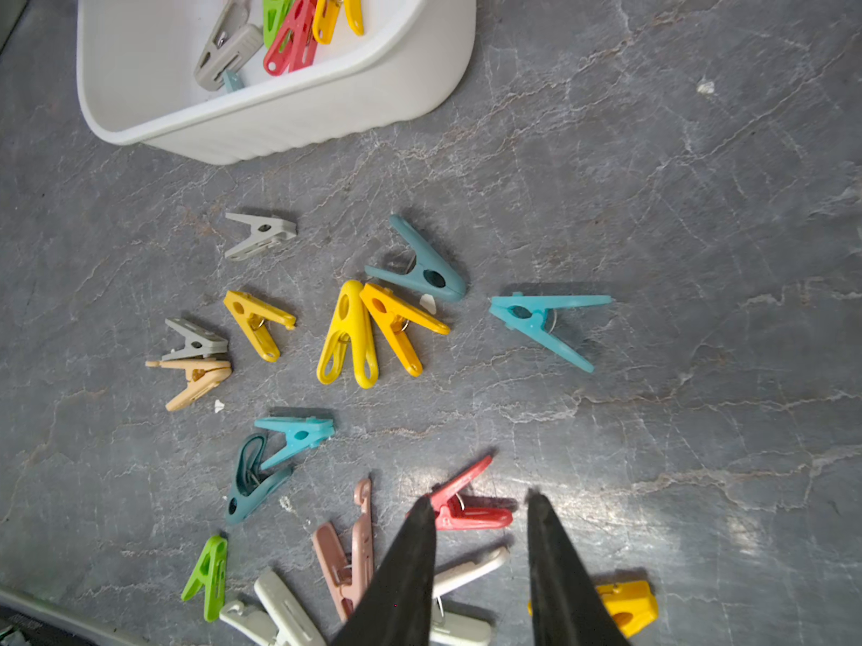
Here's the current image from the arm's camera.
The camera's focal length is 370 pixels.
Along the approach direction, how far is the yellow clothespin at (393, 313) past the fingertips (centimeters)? Around 11.6 cm
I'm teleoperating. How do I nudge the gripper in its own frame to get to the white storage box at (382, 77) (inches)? Left: 1.6 in, up: 4.1 in, forward: 4.9 in
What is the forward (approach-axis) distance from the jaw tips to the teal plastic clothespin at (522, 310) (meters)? Around 0.101 m
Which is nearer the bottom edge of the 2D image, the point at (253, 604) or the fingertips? The point at (253, 604)
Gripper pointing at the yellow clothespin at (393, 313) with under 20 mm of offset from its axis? Nope
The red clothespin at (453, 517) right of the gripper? Nope
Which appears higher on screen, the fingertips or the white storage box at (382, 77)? The white storage box at (382, 77)
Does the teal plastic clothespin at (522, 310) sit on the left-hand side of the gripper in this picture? Nope
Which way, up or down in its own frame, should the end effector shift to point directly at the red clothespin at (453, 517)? Down
